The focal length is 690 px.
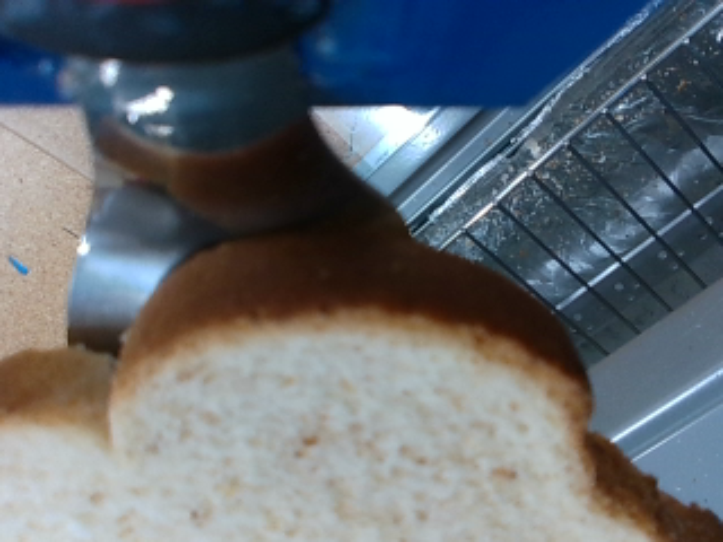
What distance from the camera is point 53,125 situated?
1.312 feet

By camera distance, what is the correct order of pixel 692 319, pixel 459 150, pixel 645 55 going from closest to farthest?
pixel 692 319
pixel 645 55
pixel 459 150

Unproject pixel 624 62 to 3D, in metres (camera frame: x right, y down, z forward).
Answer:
(0.103, -0.084, 0.284)

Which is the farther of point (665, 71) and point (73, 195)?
point (73, 195)

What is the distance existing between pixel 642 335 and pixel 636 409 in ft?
0.071

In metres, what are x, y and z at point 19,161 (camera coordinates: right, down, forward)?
(-0.210, -0.063, 0.414)

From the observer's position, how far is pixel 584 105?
0.294m

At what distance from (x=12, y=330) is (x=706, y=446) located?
0.448 m

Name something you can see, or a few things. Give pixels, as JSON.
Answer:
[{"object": "rack", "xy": [599, 181]}, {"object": "slice", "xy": [340, 418]}]

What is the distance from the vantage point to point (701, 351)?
191 millimetres

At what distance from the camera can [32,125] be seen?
1.313 feet

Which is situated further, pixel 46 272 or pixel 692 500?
pixel 46 272

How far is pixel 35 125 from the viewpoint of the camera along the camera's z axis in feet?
1.313

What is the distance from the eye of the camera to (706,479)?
213mm

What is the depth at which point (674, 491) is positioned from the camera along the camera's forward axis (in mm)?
216

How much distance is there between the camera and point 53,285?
0.465 m
